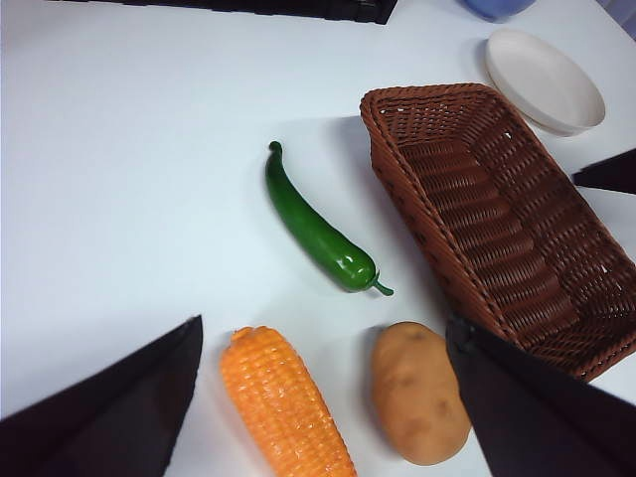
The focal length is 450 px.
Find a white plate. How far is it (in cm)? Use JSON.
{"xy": [544, 80], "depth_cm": 69.8}
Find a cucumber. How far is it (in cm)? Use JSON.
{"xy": [313, 227], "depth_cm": 36.0}
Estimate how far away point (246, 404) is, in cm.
25.7
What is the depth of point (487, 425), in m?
0.107
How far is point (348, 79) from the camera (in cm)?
52.9
